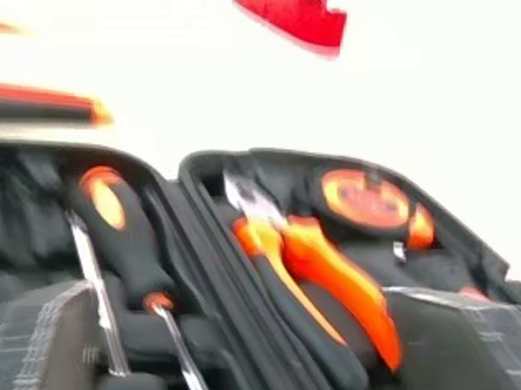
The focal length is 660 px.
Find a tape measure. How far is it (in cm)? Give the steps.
Location: (367, 204)
Edge pixels: (313, 182), (434, 230)
Apparent size = √((434 − 313)² + (230 − 182)²) = 130 px
True size ≈ 6.2 cm
Depth = focal length × true size / apparent size = 660 × 6.2 / 130 = 31.5 cm
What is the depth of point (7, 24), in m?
0.55
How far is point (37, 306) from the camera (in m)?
0.09
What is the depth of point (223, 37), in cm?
67.9
